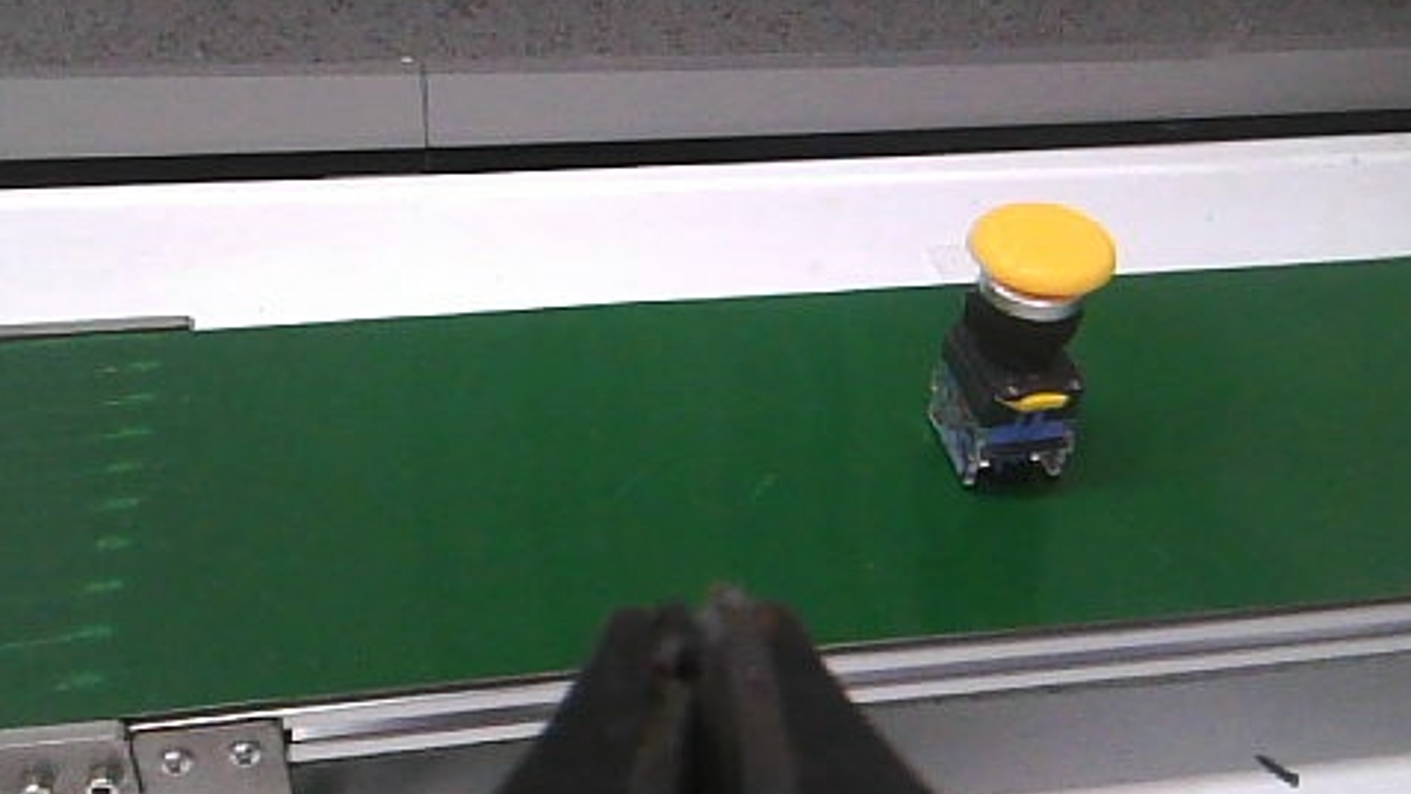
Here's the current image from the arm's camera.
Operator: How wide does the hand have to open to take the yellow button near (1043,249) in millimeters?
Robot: around 36 millimeters
